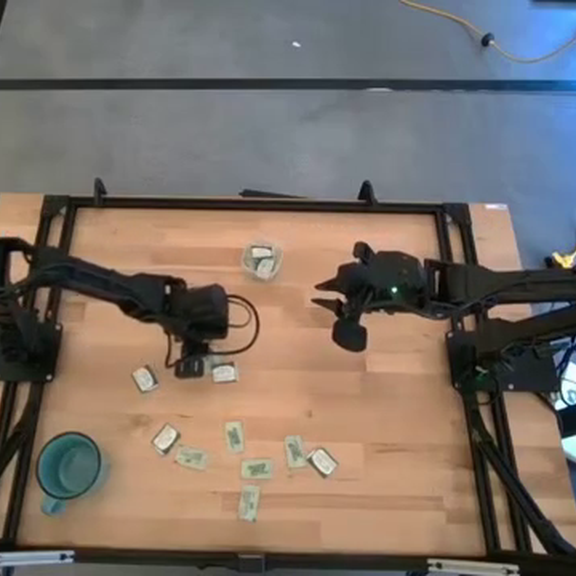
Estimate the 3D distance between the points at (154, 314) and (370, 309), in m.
0.355
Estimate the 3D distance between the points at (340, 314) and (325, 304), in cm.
3.9
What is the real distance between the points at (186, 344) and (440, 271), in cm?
48.1
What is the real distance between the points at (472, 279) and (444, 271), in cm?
4.3
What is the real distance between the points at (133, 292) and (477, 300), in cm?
51.6
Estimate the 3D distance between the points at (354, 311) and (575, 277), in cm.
31.9
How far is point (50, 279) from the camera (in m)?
0.701
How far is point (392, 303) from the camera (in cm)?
81.0
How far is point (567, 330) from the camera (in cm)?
80.1
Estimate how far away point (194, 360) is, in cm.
95.0
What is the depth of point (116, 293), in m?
0.779
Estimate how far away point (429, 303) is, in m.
0.747
